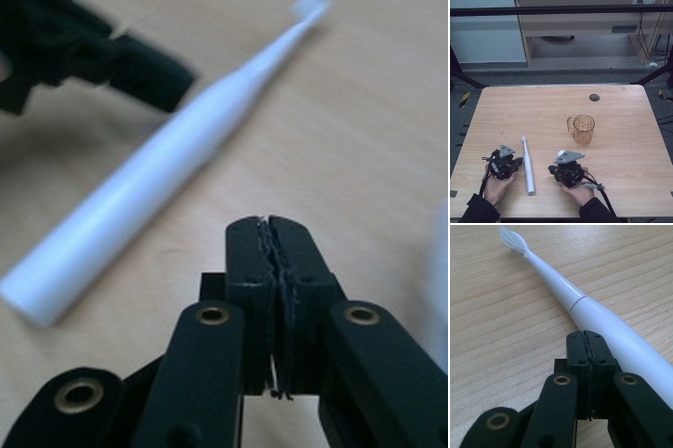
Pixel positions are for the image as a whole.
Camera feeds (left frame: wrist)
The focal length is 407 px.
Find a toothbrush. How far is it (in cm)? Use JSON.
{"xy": [151, 183], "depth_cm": 16.8}
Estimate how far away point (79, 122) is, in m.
0.226
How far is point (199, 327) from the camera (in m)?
0.066
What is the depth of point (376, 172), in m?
0.178
